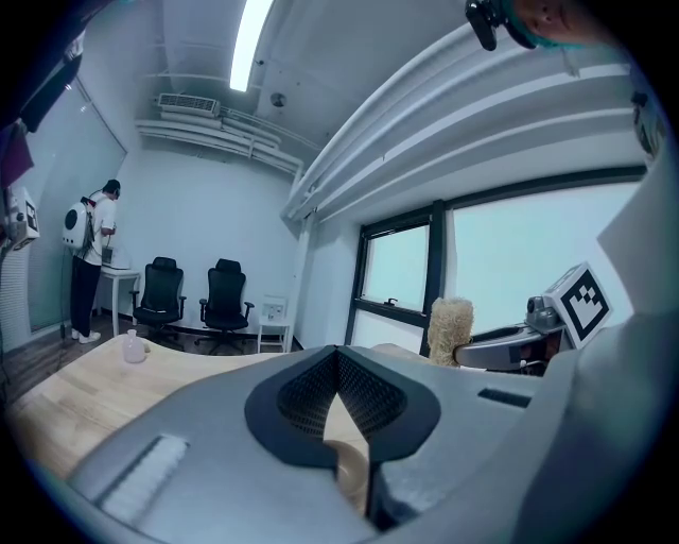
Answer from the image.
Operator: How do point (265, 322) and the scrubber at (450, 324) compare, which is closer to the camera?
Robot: The scrubber at (450, 324)
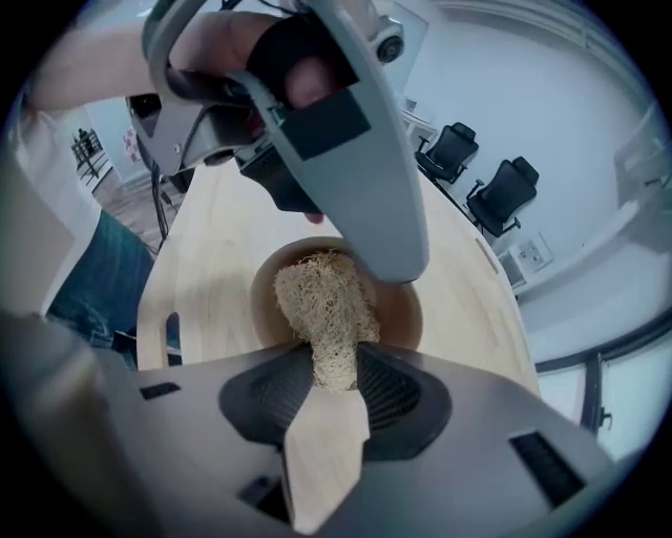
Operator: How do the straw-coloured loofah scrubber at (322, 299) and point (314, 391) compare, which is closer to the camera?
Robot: The straw-coloured loofah scrubber at (322, 299)
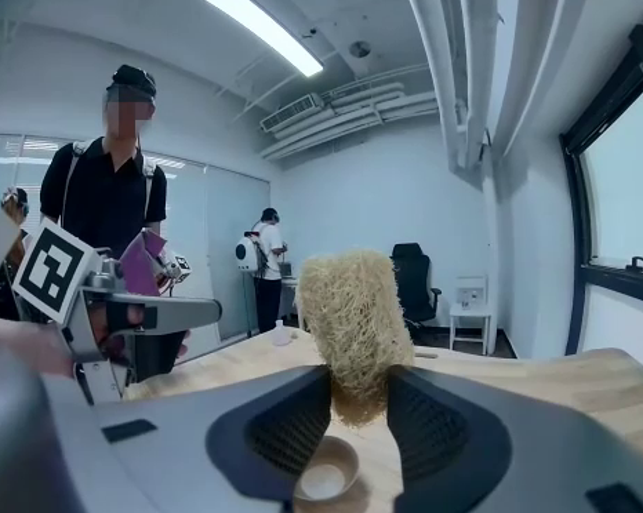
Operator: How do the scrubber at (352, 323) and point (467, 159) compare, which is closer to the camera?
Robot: The scrubber at (352, 323)
